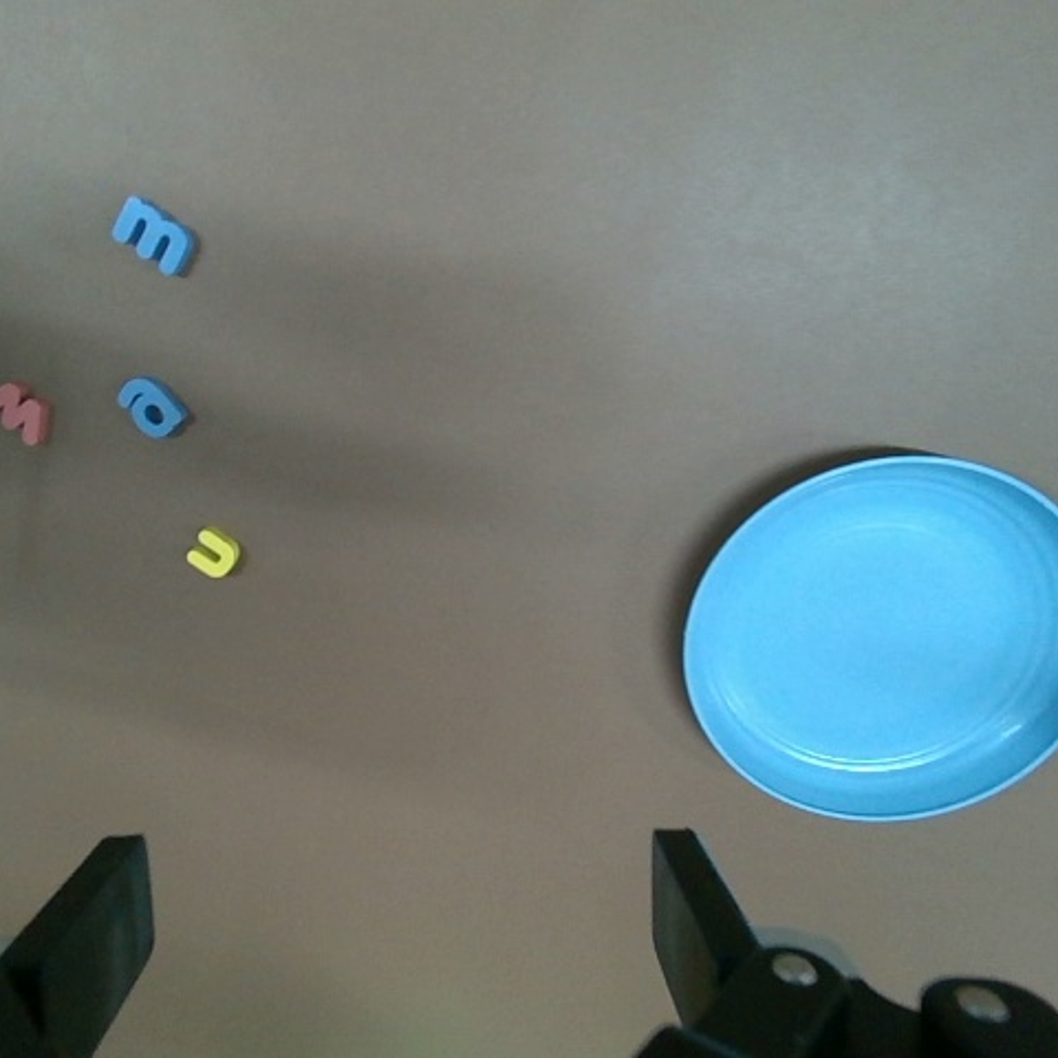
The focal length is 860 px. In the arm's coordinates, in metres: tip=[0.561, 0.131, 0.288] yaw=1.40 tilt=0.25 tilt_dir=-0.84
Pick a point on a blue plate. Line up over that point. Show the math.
Blue plate: pixel (898, 638)
Where the gripper would land: (520, 475)
Gap right in the image ≈ 0.193 m
Gap up in the image ≈ -0.080 m
Image right, in the arm's axes = (cos(yaw), sin(yaw)) = (cos(1.40), sin(1.40)) = (0.170, 0.985)
Image up, in the arm's axes = (-sin(yaw), cos(yaw)) = (-0.985, 0.170)
Move = gap right × image right + gap up × image up = 0.193 × (0.170, 0.985) + (-0.080) × (-0.985, 0.170) = (0.112, 0.177) m
Target = tip + move = (0.561, 0.131) + (0.112, 0.177) = (0.673, 0.308) m
Length of the move = √(0.112² + 0.177²) = 0.209 m
Lined up before the move (within 0.02 m)? 0.209 ≥ 0.02, so no
